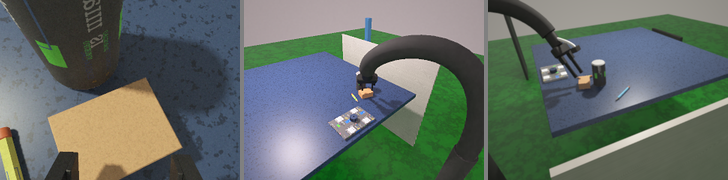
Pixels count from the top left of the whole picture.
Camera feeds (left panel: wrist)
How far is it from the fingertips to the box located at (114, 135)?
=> About 1.3 inches
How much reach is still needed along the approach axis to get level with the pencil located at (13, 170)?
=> About 1.3 inches
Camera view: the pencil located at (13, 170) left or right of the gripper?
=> Left
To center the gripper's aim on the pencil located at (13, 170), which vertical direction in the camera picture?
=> Down
